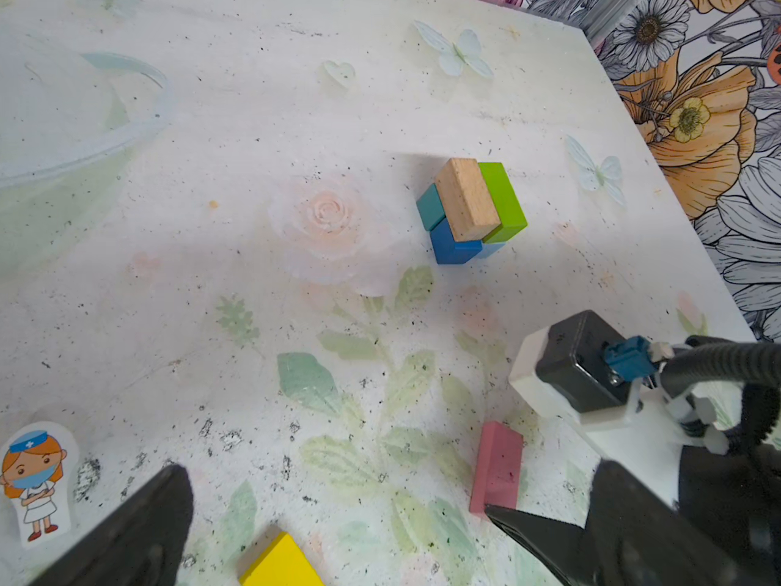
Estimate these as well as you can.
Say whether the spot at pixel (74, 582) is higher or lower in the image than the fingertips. The spot at pixel (74, 582) is lower in the image.
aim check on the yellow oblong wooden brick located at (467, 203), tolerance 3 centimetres nope
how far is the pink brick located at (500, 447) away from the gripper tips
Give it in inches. 9.4 inches, roughly.
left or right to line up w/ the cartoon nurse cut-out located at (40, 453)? Easy: left.
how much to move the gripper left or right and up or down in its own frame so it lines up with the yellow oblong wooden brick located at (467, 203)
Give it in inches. To center the yellow oblong wooden brick located at (467, 203) on the tool axis, the gripper moves 2.5 inches to the right and 1.0 inches down.
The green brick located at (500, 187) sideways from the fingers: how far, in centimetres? For the green brick located at (500, 187): 9.6 centimetres to the right.
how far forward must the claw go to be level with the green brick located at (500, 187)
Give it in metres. Close to 0.280 metres.
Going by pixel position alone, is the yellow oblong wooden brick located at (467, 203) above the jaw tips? Yep.
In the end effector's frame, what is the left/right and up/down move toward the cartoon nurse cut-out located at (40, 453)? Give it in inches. The alignment correction needed for the cartoon nurse cut-out located at (40, 453) in the end effector's frame is 6.5 inches to the left and 3.1 inches down.
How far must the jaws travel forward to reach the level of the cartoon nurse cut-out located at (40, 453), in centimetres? 7.6 centimetres.
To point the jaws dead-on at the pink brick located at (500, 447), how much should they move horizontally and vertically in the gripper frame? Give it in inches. The in-plane displacement from the gripper axis to the pink brick located at (500, 447) amounts to 3.2 inches to the right and 6.6 inches down.
